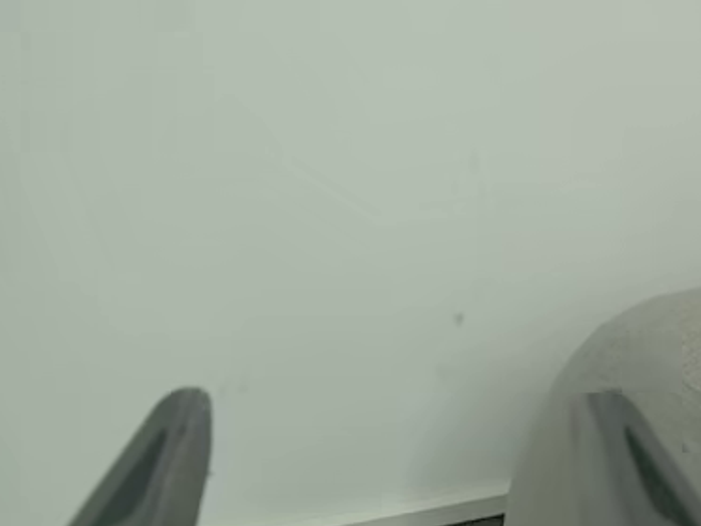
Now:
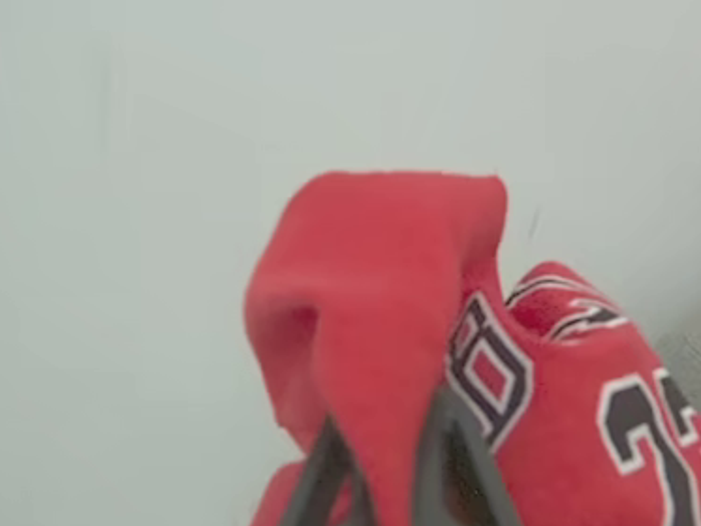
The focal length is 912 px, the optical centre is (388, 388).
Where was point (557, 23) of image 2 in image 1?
[569, 35]
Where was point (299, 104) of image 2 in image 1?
[330, 55]
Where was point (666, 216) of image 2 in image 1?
[642, 231]
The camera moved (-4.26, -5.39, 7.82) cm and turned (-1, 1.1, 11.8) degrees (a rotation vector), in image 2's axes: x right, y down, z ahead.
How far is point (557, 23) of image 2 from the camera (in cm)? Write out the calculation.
Same point in image 1: (569, 35)
Lens distortion: small
With the camera's turn undone = (569, 35) rotated by (1, -1.1, -11.8) degrees = (474, -10)
Shift in x = 474 - 557 = -83 px
Pixels from centre = 474 - 388 = 86 px
Depth = (focal length * move right - pixels from centre * move ahead) / shift = (912 * (-4.26) - 86 * 7.82) / (-83) = (-3885.12 - 672.52) / (-83) = -4557.64 / (-83) = 54.9 cm
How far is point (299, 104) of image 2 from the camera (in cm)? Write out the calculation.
Same point in image 1: (330, 55)
Lens distortion: small
With the camera's turn undone = (330, 55) rotated by (1, -1.1, -11.8) degrees = (243, 57)
Shift in x = 243 - 299 = -56 px
Pixels from centre = 243 - 388 = -145 px
Depth = (focal length * move right - pixels from centre * move ahead) / shift = (912 * (-4.26) - (-145) * 7.82) / (-56) = (-3885.12 - (-1133.9)) / (-56) = -2751.22 / (-56) = 49.1 cm
